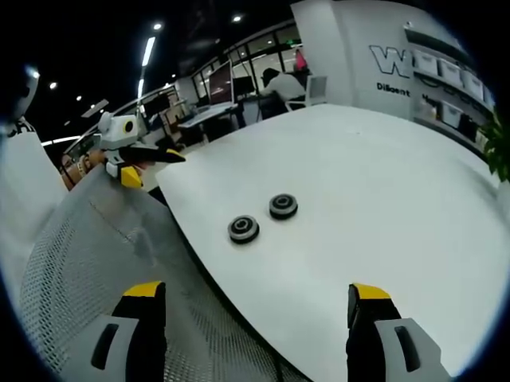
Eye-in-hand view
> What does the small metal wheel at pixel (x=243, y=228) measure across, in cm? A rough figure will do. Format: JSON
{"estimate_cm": 4}
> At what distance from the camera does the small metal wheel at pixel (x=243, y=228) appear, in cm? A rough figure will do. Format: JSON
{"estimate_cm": 23}
